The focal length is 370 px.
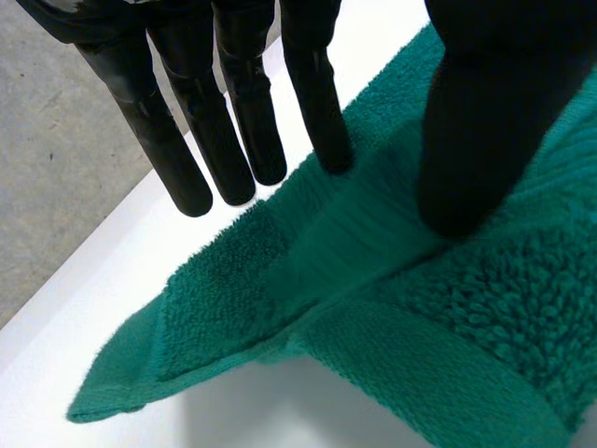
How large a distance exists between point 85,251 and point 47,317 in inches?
4.40

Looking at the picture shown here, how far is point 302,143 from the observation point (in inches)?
10.22

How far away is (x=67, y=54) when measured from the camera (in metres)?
0.459

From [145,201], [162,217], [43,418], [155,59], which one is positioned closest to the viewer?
[43,418]

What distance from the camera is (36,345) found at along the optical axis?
322 millimetres

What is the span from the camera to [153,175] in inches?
19.61

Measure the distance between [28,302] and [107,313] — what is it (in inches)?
10.85

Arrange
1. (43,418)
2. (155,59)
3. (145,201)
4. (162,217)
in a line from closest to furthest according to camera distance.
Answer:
(43,418), (162,217), (145,201), (155,59)

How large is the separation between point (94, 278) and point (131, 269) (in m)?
0.077

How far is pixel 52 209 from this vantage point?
47.4cm

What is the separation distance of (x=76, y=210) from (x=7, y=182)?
79 mm

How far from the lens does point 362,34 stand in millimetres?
332

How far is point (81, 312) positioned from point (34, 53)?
34.2 centimetres

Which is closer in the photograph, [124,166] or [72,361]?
[72,361]

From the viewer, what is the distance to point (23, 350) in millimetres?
337

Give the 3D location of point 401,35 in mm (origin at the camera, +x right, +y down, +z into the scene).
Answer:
(76, -144, 272)

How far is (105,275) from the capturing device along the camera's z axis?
332 mm

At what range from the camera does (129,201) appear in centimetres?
48.8

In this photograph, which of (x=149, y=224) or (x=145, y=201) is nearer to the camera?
(x=149, y=224)

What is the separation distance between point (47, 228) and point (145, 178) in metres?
0.138

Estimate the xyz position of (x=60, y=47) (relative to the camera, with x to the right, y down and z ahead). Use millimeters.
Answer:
(-299, -225, 454)

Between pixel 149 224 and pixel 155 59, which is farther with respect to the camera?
pixel 155 59

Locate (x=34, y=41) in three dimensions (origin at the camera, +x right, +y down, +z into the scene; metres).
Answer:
(-0.320, -0.224, 0.439)
